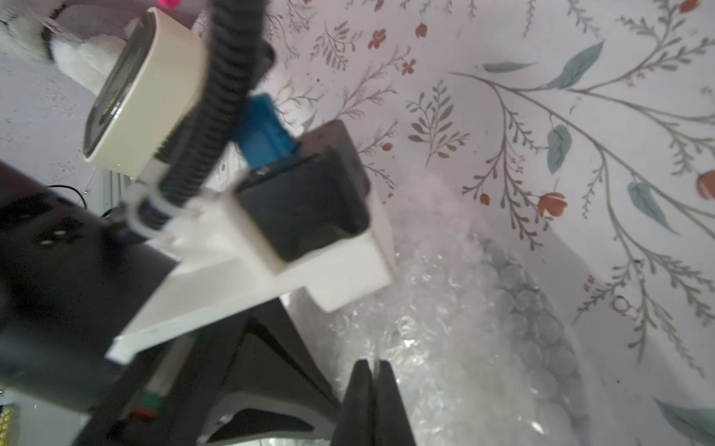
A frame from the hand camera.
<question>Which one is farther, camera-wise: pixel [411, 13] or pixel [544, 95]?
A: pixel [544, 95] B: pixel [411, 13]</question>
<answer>B</answer>
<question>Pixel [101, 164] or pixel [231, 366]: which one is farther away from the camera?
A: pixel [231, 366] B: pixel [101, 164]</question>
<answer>B</answer>
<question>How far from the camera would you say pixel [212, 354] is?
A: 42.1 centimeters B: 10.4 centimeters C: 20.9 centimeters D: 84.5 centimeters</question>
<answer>B</answer>
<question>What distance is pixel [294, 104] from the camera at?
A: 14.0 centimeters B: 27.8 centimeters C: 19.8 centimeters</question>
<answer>B</answer>
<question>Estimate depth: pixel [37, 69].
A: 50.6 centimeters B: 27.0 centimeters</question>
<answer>A</answer>
